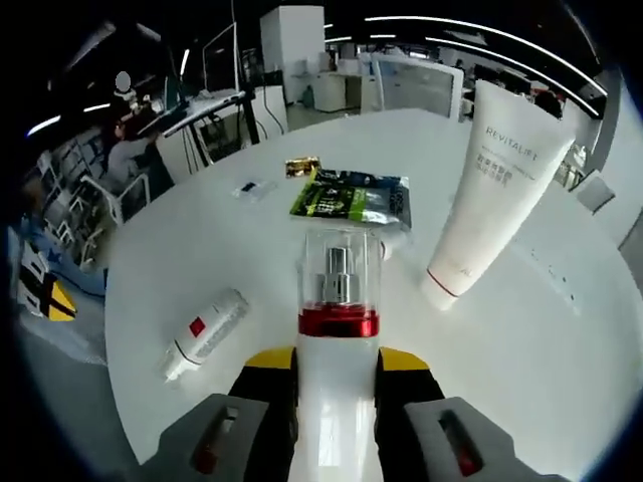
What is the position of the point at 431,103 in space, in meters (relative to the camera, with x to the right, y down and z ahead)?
(0.449, -0.691, 0.737)

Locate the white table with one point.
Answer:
(563, 382)

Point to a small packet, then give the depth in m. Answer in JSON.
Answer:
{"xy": [251, 188], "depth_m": 0.325}

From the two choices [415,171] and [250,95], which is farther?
[250,95]

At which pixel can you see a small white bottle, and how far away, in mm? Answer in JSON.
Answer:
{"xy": [206, 331], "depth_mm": 149}

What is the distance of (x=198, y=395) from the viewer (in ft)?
0.43

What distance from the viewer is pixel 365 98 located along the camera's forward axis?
7.312ft

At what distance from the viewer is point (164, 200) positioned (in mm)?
344

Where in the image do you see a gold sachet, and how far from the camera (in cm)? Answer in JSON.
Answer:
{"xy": [301, 166], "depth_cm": 35.8}

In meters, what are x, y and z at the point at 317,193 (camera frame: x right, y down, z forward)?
(-0.025, -0.085, 0.298)

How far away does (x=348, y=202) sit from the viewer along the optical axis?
0.927 feet

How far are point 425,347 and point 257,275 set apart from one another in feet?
0.60

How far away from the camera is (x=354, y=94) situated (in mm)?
2891

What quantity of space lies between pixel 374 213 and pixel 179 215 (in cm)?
33.0

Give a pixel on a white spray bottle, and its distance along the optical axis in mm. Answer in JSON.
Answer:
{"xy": [339, 301], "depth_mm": 87}

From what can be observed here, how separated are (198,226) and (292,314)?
214 millimetres

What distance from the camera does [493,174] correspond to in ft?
0.28

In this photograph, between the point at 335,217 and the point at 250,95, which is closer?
the point at 335,217

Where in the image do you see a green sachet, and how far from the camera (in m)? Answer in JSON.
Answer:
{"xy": [352, 196], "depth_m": 0.292}

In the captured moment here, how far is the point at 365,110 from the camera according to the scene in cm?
237.1

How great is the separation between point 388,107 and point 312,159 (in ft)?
2.80

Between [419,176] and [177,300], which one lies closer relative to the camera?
[177,300]

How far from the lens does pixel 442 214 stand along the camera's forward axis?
0.886ft
